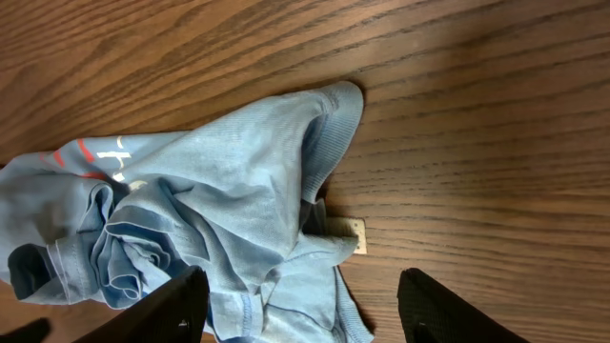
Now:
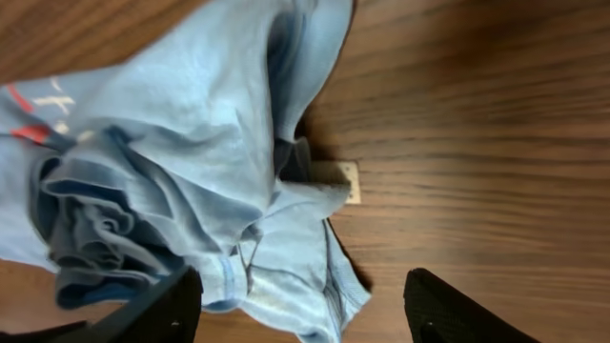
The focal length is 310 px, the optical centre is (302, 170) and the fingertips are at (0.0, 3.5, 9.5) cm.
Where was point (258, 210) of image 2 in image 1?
[280, 256]
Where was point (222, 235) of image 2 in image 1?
[250, 277]
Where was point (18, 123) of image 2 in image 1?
[81, 170]
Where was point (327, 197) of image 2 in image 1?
[339, 248]
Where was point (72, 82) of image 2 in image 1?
[133, 141]
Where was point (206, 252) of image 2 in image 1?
[233, 291]
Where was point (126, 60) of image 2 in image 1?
[183, 130]
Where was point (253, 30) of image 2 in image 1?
[293, 128]
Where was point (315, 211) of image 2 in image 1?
[327, 259]
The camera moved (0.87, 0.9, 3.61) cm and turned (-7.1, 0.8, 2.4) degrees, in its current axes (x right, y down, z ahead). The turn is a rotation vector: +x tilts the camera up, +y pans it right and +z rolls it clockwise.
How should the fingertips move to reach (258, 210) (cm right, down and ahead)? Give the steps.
Match in image 1: (280, 256)
Lens distortion: small
With the camera's turn undone = (280, 256) rotated by (7.1, -0.8, -2.4) degrees = (279, 217)
Parallax in x = 279 - 258 = 21 px
Pixels from centre = 279 - 302 = -23 px
Depth = (focal length · move right - pixels from centre · move ahead) / parallax = (310 · 0.87 - (-23) · 3.61) / 21 = (269.7 - (-83.03)) / 21 = 352.73 / 21 = 16.8 cm
Right of the camera = (x - centre x) · depth / focal length = (258 - 302) · 16.8 / 310 = -2.4 cm
Down from the camera = (y - centre y) · depth / focal length = (210 - 170) · 16.8 / 310 = 2.2 cm
From the fingertips = (right, down, depth) - fingertips = (-2.4, 2.2, 16.8) - (0.0, 3.5, 9.5) = (-2.4, -1.3, 7.3) cm
Between the fingers? no
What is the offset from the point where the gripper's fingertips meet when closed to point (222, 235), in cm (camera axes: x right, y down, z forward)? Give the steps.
Match in image 1: (250, 277)
Lens distortion: small
With the camera's turn undone = (250, 277) rotated by (7.1, -0.8, -2.4) degrees = (251, 238)
Parallax in x = 251 - 222 = 29 px
Pixels from centre = 251 - 302 = -51 px
Depth = (focal length · move right - pixels from centre · move ahead) / parallax = (310 · 0.87 - (-51) · 3.61) / 29 = (269.7 - (-184.11)) / 29 = 453.81 / 29 = 15.6 cm
Right of the camera = (x - centre x) · depth / focal length = (222 - 302) · 15.6 / 310 = -4.0 cm
Down from the camera = (y - centre y) · depth / focal length = (235 - 170) · 15.6 / 310 = 3.3 cm
From the fingertips = (right, down, depth) - fingertips = (-4.0, 3.3, 15.6) - (0.0, 3.5, 9.5) = (-4.0, -0.2, 6.1) cm
Between the fingers? no
